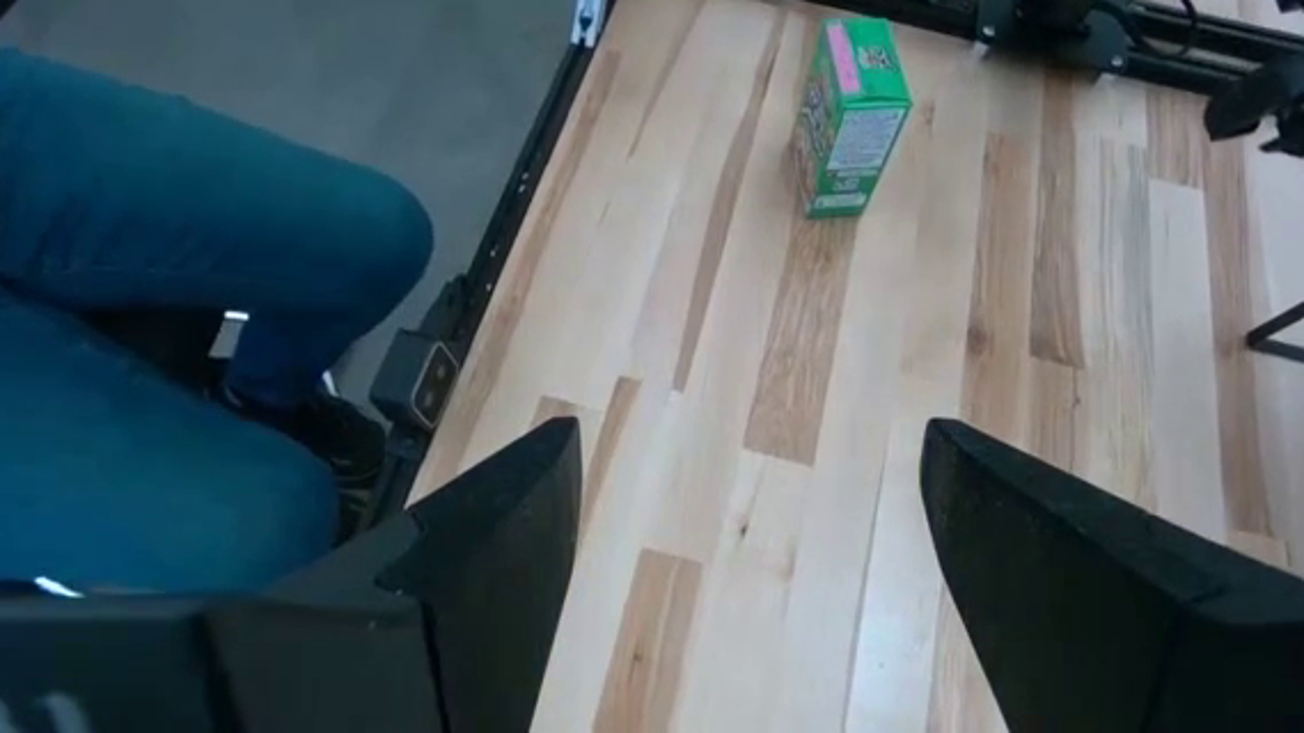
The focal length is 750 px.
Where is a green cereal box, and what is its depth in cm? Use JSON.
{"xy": [858, 101], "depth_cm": 44.2}
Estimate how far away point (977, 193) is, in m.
0.570
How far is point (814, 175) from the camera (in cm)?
51.3
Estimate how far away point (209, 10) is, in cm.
168.5
